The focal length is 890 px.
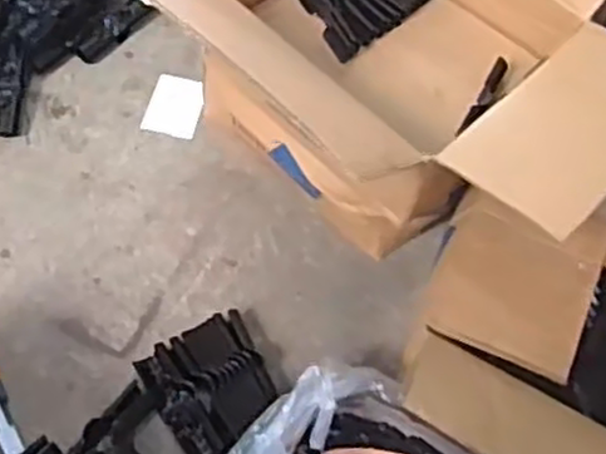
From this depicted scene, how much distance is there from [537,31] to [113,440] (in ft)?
2.065

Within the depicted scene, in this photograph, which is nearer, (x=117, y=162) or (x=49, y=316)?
(x=49, y=316)

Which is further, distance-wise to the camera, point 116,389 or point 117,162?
point 117,162

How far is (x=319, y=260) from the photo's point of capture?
1052mm

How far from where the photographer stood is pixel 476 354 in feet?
2.816

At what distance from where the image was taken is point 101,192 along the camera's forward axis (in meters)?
1.064

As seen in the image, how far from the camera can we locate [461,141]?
0.847 m

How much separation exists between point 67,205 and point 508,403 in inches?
21.72

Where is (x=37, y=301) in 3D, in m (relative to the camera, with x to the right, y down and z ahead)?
(-0.293, 0.082, 0.980)

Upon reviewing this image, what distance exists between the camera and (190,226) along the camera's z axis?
1048 millimetres

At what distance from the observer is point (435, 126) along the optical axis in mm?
943

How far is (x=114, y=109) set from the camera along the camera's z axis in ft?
3.714

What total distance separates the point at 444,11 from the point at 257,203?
1.037 ft

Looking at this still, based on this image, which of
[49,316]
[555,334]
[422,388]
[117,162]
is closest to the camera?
[422,388]

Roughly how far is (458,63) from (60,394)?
1.817 feet

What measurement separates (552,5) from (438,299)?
13.82 inches

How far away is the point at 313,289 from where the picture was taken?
1033mm

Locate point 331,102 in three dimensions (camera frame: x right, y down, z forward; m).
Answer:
(0.026, -0.112, 0.795)

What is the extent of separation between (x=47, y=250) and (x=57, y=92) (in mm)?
236

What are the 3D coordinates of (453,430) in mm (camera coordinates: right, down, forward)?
(122, 164, 750)

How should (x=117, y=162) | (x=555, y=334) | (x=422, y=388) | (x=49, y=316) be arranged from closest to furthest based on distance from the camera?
(x=422, y=388)
(x=555, y=334)
(x=49, y=316)
(x=117, y=162)

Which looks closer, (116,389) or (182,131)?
(116,389)

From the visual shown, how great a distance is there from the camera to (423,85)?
975mm
